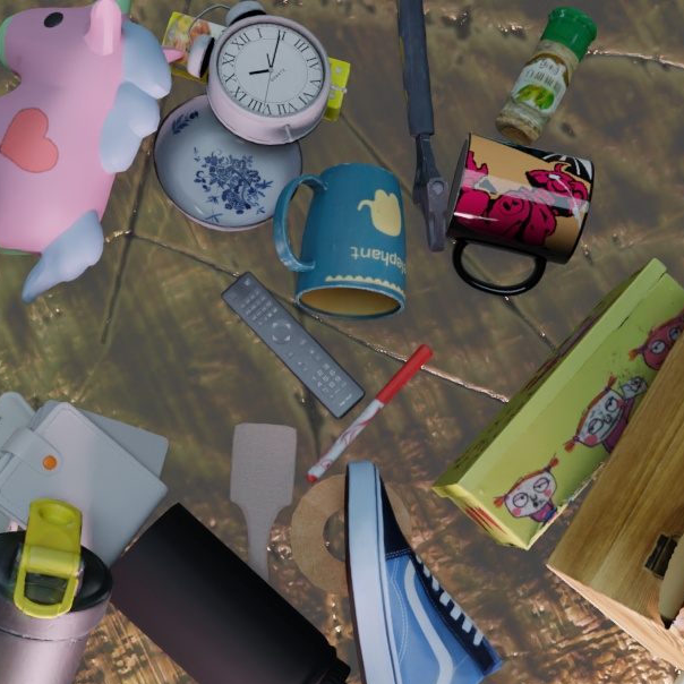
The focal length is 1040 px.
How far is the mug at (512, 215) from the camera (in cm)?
81.5
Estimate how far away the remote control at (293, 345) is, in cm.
81.9
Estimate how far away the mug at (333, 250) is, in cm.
78.8
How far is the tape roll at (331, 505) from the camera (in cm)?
80.2
